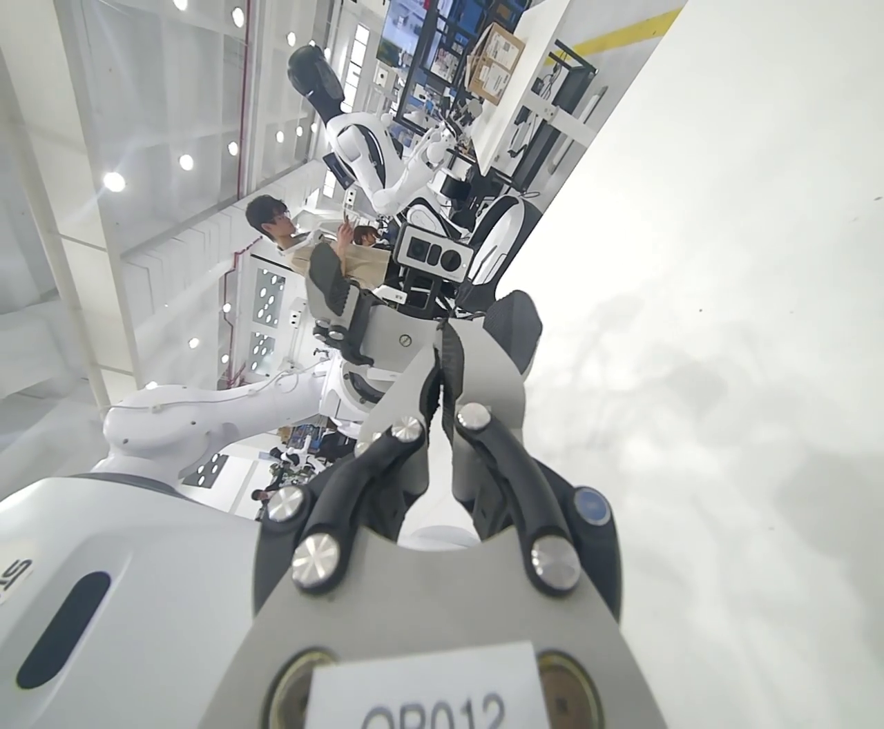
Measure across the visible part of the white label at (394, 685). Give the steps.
True size: about 3.2 cm
Edge pixels: (311, 685), (541, 685)
Size in the image = 541 - 311 = 230 px
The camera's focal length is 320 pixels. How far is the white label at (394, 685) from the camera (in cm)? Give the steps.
Depth = focal length * true size / size in the image = 320 * 3.2 / 230 = 4.5 cm
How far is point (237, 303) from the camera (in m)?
5.058
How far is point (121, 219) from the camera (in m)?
3.377
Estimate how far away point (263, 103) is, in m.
4.362
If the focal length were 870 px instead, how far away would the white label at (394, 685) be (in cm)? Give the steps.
Depth = focal length * true size / size in the image = 870 * 3.2 / 230 = 12.1 cm
